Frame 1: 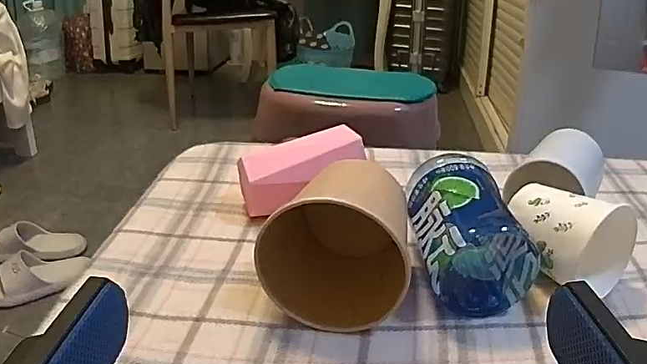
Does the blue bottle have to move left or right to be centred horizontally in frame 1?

Left

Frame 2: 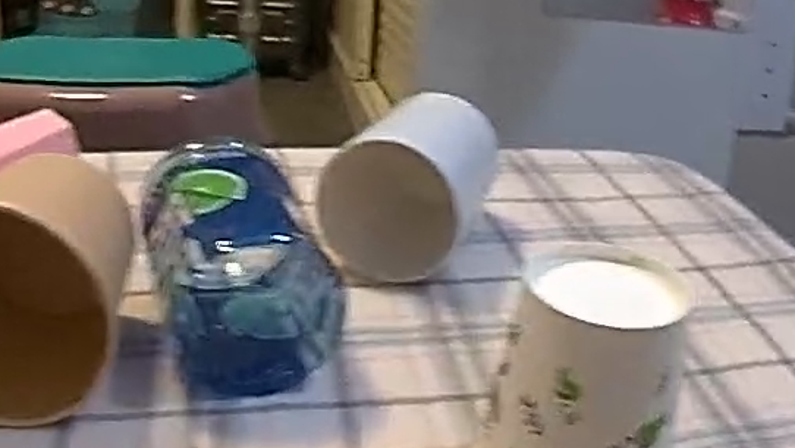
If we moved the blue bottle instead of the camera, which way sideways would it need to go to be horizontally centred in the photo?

Right

